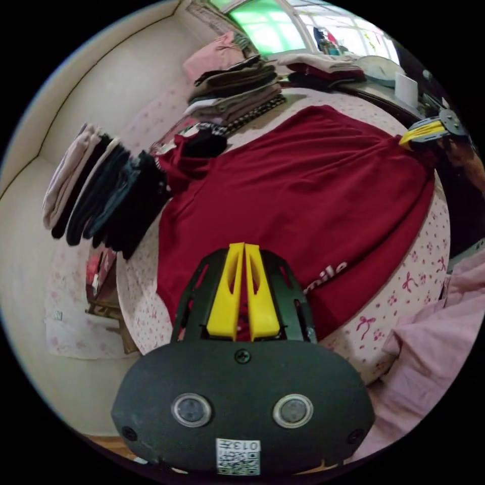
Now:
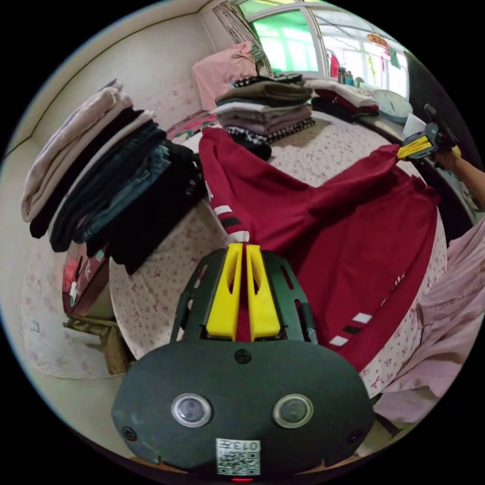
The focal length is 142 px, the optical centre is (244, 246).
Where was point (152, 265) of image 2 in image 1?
[139, 250]
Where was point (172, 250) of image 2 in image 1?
[150, 238]
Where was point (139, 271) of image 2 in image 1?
[132, 256]
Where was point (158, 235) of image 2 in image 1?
[141, 227]
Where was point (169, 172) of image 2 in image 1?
[140, 179]
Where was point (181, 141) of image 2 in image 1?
hidden
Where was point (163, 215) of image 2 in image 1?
[142, 212]
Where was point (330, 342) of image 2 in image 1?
hidden
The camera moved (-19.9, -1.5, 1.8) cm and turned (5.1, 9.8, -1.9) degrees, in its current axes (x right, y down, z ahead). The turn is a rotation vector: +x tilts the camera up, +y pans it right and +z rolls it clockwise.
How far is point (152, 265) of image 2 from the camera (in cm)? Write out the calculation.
Same point in image 1: (139, 250)
Lens distortion: too large to triangulate
Depth ≈ 34.8 cm
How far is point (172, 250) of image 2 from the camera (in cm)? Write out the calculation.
Same point in image 1: (150, 238)
Lens distortion: too large to triangulate
Depth ≈ 34.7 cm
